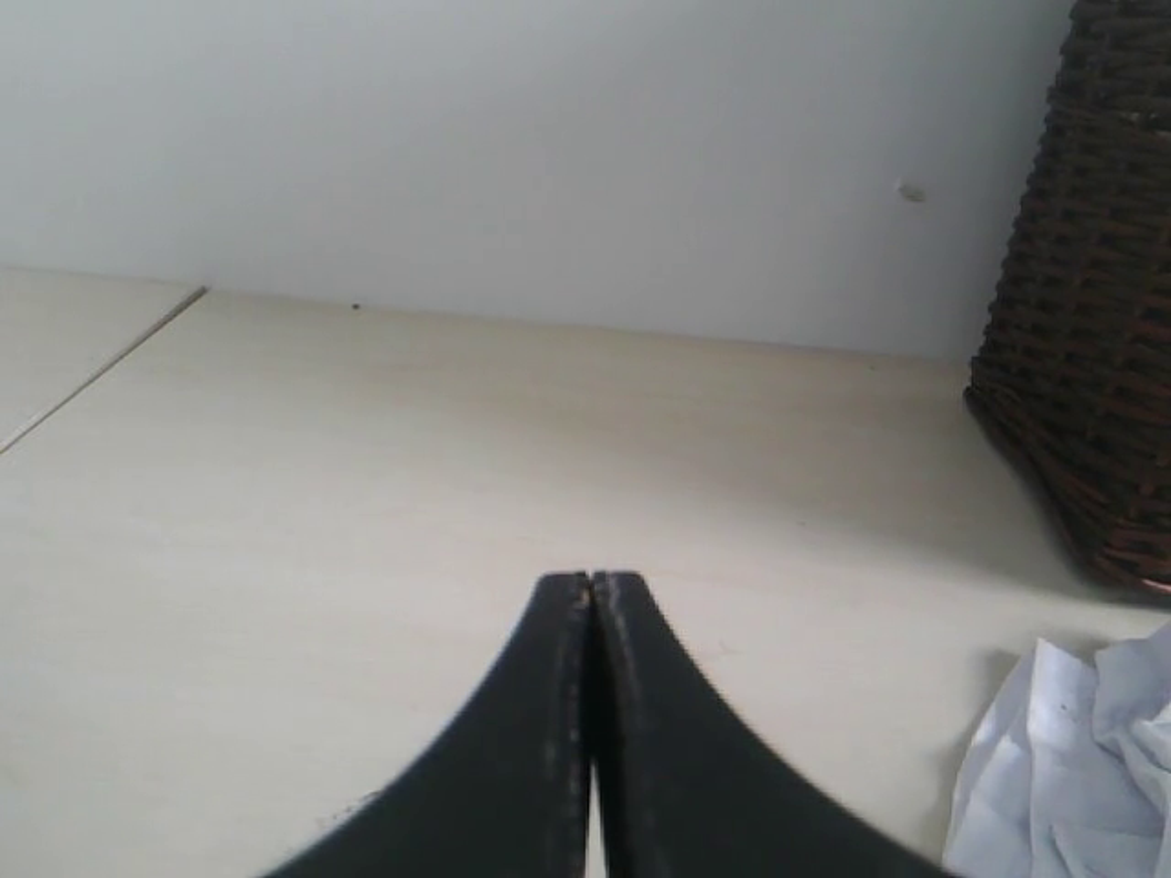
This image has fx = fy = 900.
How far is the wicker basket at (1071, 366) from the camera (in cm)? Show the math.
True span ≈ 28.3 cm
Edge pixels: (1069, 37), (1069, 542)
Span in the image = 542 - 37 = 505 px
Distance = focal length · true span / span in the image = 900 · 28.3 / 505 = 50.4 cm
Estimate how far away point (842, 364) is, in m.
0.674
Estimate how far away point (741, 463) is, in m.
0.543
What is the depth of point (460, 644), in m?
0.398
